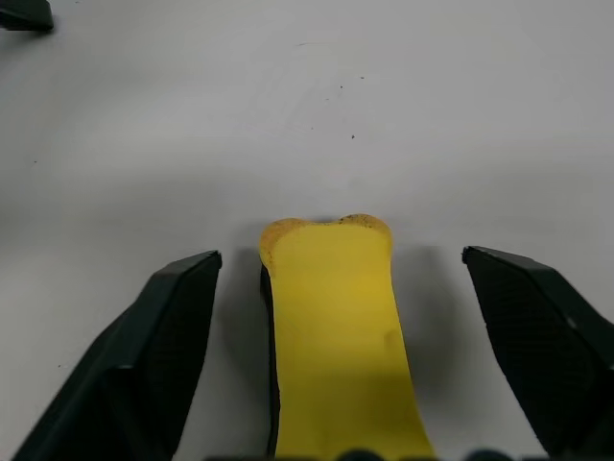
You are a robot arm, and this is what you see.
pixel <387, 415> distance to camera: 81 mm
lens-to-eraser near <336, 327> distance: 91 mm
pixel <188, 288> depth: 77 mm
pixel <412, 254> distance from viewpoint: 115 mm
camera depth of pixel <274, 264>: 98 mm
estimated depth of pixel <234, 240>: 117 mm
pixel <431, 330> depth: 104 mm
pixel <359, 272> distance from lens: 98 mm
